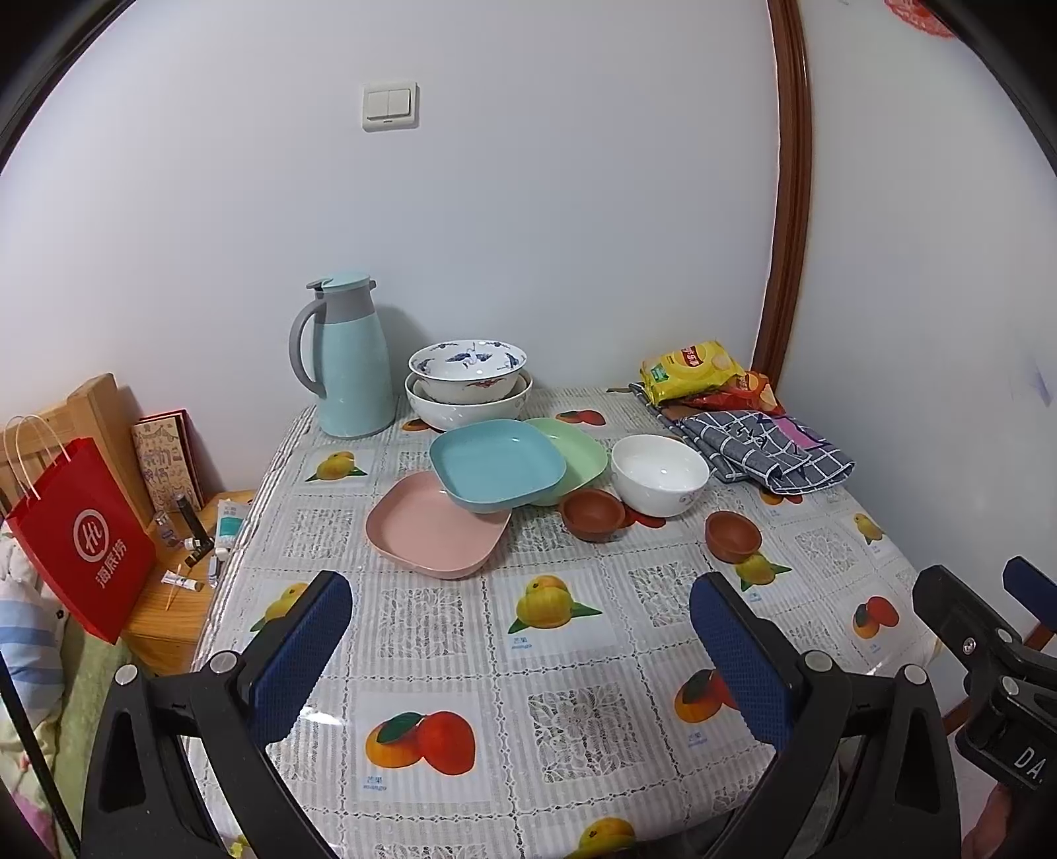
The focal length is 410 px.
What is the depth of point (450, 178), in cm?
52.2
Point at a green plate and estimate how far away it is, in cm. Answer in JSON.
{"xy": [582, 453], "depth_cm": 52.9}
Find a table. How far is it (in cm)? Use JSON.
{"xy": [595, 727], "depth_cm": 25.7}
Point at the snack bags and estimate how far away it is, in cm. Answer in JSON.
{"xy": [701, 374], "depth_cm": 64.3}
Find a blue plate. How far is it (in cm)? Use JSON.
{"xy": [496, 466], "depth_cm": 47.2}
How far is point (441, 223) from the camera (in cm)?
56.5
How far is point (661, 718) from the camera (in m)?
0.260
